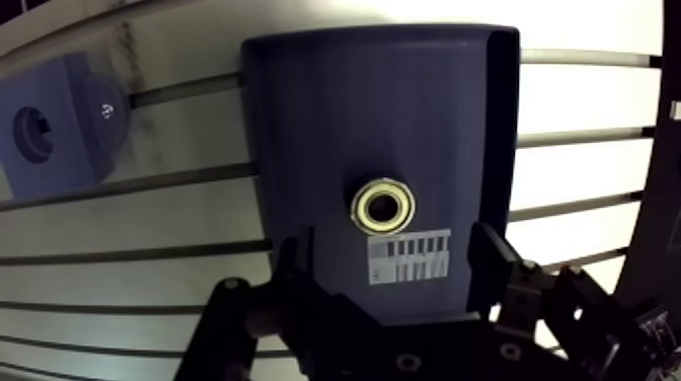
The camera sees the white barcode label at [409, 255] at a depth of 23 cm.
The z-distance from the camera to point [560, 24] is 17 cm.
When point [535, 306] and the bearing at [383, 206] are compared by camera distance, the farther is the bearing at [383, 206].
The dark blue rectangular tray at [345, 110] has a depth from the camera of 19 cm.
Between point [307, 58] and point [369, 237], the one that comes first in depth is point [307, 58].
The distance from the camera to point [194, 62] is 19 cm.
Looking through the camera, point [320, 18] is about 18 cm away.
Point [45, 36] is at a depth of 18 cm.
